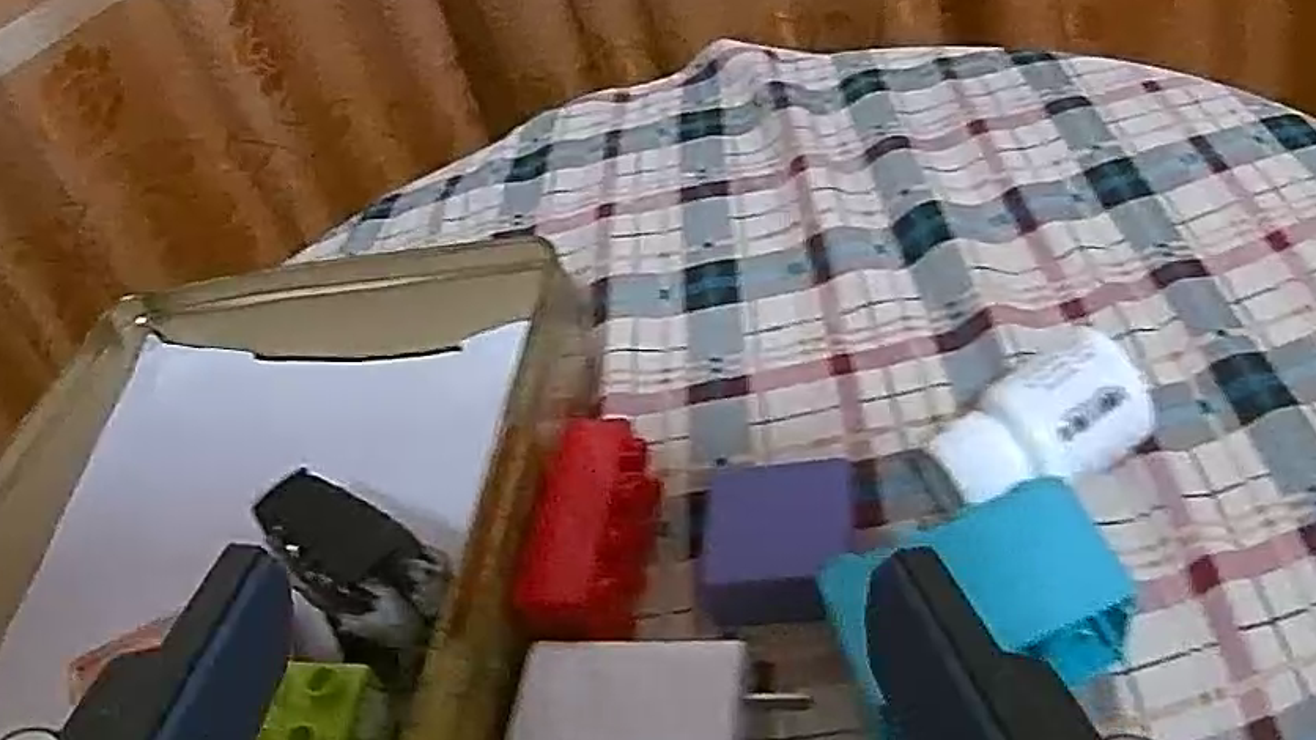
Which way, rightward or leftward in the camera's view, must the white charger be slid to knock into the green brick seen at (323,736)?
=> Leftward.
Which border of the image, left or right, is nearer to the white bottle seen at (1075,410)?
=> Right.
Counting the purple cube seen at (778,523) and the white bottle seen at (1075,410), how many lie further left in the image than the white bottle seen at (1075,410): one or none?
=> One.
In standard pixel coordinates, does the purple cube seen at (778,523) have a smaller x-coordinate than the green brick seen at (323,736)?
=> No.
